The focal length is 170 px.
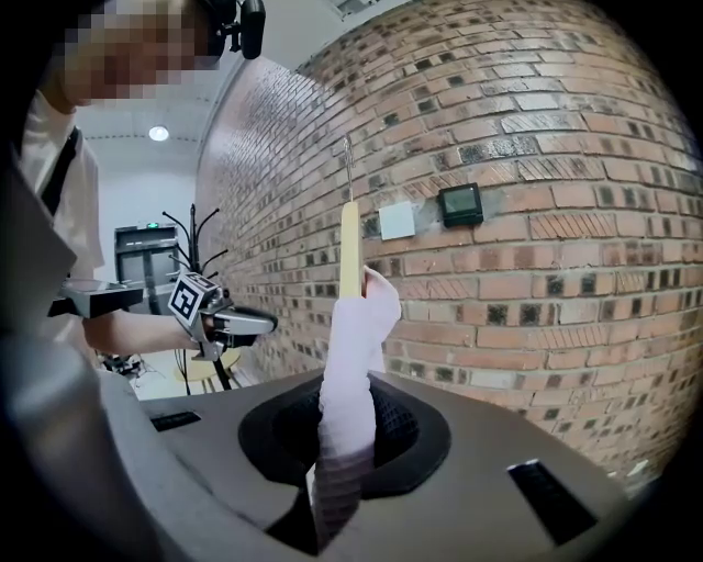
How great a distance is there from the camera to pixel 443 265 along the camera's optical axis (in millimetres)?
376

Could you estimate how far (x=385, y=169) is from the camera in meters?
0.417

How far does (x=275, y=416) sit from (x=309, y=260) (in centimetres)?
64.7

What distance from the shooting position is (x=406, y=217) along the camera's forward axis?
406mm

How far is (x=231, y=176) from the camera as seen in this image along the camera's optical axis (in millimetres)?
1177

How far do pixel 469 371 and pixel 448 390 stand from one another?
9.4cm

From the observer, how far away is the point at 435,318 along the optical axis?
40.5cm

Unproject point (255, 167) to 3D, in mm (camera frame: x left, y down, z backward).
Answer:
(639, -742, -865)

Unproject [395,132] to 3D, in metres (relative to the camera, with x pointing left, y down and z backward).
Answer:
(-0.122, -0.426, -0.373)

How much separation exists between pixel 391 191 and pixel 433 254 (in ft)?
0.675

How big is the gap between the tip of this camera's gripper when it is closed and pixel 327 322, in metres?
0.568

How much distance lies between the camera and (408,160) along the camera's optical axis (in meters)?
0.375

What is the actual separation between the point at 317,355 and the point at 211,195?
2.634m

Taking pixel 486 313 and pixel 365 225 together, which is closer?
pixel 486 313

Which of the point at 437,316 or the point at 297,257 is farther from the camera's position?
the point at 297,257

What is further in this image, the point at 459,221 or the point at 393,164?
the point at 393,164

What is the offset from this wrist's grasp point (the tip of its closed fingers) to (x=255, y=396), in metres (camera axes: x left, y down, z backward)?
(0.035, -0.004, 0.051)

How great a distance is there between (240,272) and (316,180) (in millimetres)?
1076

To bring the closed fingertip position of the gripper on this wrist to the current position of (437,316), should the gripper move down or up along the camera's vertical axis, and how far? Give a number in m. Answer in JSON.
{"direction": "down", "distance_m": 0.041}

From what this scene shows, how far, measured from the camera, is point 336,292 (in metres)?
0.597

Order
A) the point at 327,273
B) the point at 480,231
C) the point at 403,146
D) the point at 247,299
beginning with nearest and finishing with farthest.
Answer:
the point at 480,231 → the point at 403,146 → the point at 327,273 → the point at 247,299

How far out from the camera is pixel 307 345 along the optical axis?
2.545ft

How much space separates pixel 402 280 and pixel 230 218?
1.583 m

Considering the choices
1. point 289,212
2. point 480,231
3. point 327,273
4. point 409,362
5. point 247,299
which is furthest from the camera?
point 247,299

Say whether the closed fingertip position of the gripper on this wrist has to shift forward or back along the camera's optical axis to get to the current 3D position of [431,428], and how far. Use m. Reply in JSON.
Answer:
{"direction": "back", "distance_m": 0.063}

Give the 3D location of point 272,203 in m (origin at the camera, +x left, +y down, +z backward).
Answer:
(0.420, -0.405, -0.772)

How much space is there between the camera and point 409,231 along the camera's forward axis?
0.409m
